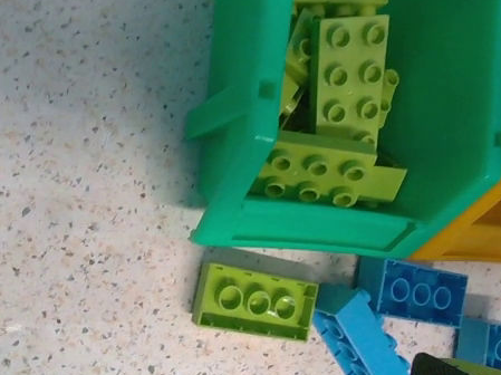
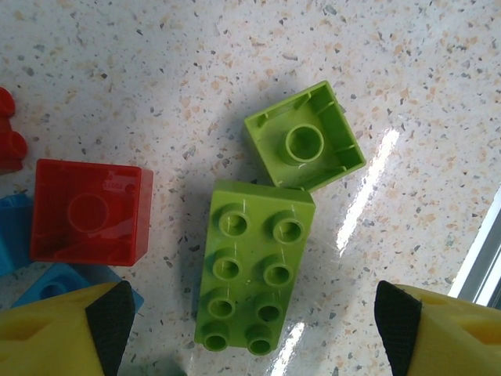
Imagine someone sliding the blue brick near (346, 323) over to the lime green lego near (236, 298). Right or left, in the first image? Left
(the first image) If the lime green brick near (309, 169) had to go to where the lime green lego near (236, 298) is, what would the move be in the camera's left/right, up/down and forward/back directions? Left by 3.0 cm, down by 6.2 cm, forward by 2.7 cm
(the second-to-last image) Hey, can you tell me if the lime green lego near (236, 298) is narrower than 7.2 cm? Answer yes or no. Yes
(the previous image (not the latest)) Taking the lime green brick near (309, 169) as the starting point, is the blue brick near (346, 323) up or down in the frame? Down
